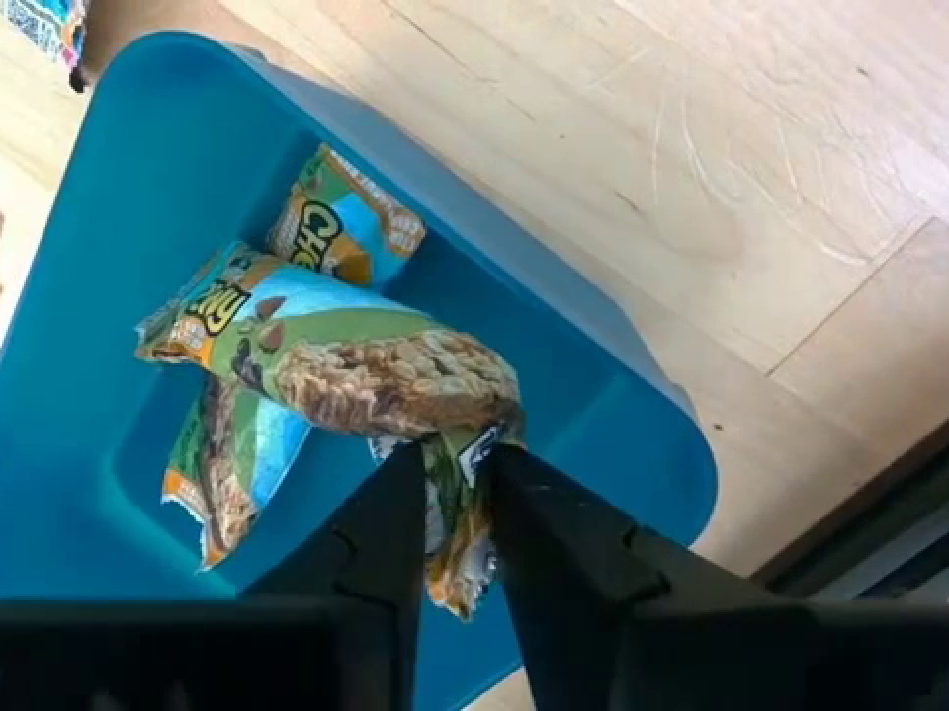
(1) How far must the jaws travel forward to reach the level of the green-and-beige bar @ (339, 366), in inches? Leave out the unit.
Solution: 0.4
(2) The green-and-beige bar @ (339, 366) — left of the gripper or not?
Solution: yes
